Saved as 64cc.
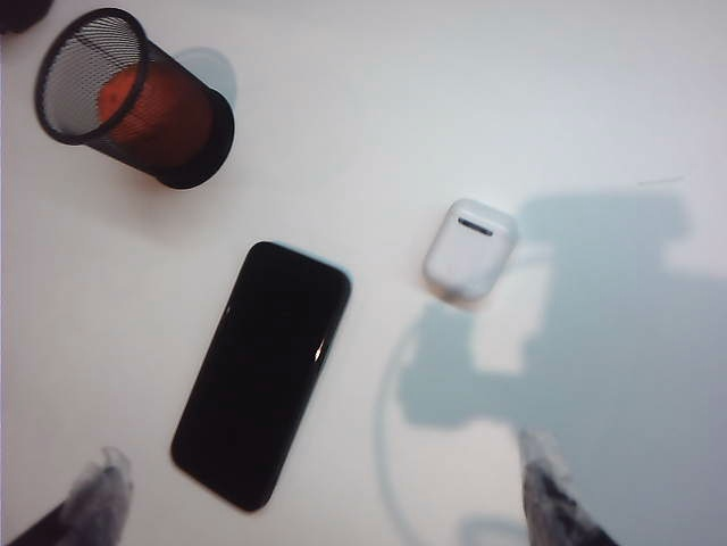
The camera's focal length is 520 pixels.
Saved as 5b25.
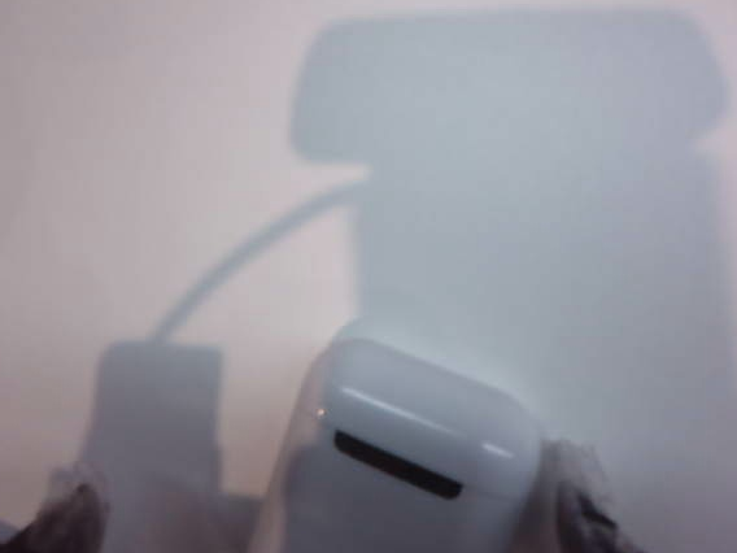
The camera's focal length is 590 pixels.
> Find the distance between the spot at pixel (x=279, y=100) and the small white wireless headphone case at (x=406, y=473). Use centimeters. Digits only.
8.3
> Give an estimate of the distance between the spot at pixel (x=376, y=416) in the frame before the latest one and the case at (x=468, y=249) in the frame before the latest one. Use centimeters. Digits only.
11.8
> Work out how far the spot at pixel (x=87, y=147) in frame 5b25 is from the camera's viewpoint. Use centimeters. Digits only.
14.3
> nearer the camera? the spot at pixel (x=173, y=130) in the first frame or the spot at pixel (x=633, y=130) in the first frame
spot at pixel (x=633, y=130) in the first frame
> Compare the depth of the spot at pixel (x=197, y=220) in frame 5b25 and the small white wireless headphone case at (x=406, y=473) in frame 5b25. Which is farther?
spot at pixel (x=197, y=220) in frame 5b25
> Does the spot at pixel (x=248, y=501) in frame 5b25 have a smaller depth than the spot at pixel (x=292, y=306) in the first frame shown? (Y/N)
Y
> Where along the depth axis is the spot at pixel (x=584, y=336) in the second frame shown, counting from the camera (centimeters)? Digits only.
11.6
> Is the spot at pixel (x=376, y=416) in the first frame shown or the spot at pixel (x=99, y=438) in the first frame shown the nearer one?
spot at pixel (x=376, y=416) in the first frame shown
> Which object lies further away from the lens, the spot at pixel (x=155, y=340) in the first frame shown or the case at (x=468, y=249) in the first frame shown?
spot at pixel (x=155, y=340) in the first frame shown
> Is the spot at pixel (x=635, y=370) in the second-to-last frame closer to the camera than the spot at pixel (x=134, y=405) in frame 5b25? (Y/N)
N
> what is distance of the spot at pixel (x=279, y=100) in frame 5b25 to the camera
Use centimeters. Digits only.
13.2
